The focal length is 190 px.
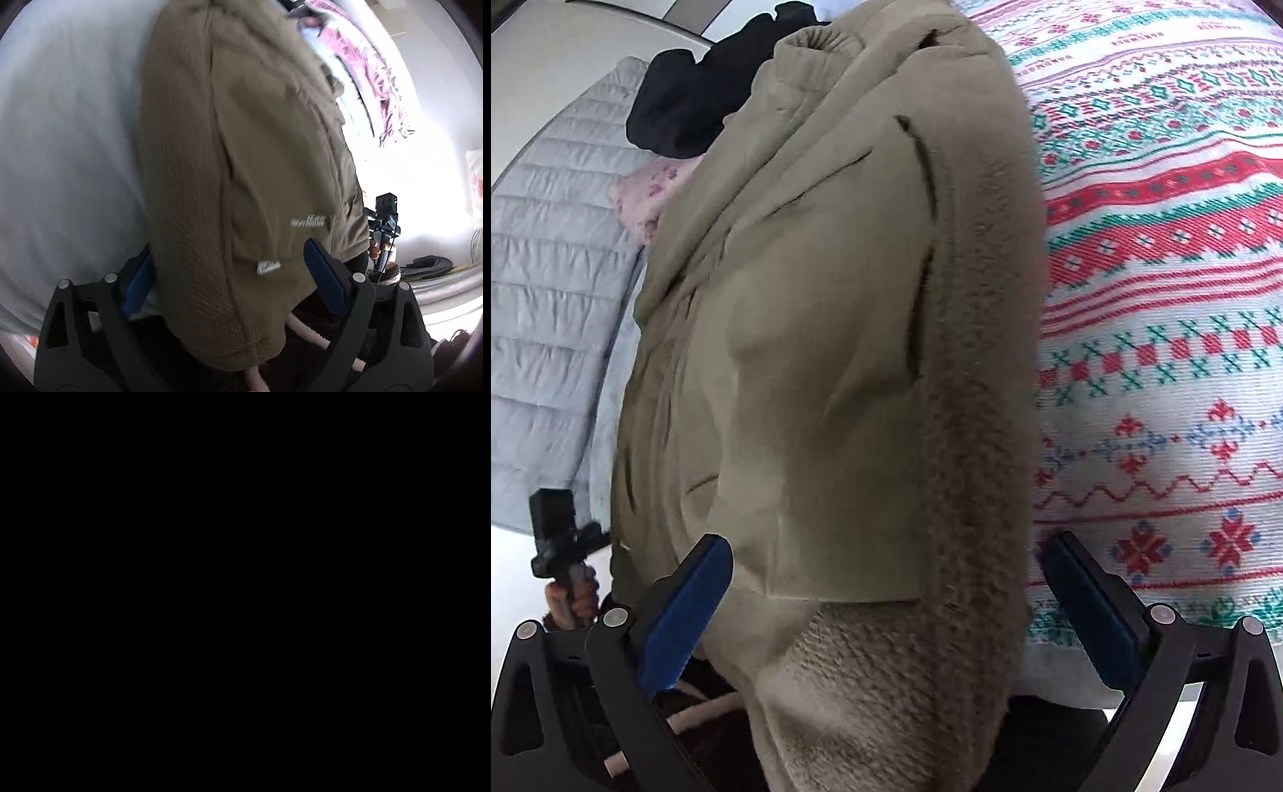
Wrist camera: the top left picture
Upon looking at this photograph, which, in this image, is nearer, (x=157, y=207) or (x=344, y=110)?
(x=157, y=207)

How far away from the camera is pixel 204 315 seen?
7.8 centimetres

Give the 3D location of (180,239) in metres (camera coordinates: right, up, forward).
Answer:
(-0.026, -0.023, 0.084)

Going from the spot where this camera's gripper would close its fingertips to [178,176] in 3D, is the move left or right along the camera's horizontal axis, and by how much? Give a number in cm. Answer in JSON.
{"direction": "left", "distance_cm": 2.7}

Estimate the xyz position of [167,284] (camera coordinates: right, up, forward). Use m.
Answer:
(-0.034, -0.048, 0.082)

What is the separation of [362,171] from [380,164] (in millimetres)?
150

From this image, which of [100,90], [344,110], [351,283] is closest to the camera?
[351,283]

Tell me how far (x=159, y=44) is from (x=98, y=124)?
0.071m

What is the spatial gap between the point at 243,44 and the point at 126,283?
0.744ft

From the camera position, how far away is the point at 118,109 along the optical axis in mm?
94

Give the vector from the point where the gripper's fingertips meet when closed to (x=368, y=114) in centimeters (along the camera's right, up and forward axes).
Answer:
(64.7, 41.0, 53.5)

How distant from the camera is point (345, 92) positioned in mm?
631

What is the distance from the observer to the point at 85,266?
0.236 feet

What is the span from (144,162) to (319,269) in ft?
0.360

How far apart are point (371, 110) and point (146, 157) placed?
947mm

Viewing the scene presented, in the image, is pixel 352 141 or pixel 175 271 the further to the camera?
pixel 352 141

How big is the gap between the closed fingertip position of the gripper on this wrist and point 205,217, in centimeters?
4.6

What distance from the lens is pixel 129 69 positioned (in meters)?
0.100

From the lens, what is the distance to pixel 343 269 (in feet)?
0.243

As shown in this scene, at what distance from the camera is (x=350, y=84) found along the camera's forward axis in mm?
588

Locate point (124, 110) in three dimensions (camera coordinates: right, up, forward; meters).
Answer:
(-0.073, 0.054, 0.097)

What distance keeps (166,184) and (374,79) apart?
0.890 m

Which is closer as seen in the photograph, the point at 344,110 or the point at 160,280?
the point at 160,280

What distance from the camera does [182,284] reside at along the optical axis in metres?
0.080

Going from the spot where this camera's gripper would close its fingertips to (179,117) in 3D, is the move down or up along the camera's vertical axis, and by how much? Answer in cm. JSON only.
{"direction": "up", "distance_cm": 7.5}

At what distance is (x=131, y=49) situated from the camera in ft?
0.329

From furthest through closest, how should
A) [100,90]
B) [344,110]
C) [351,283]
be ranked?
1. [344,110]
2. [100,90]
3. [351,283]
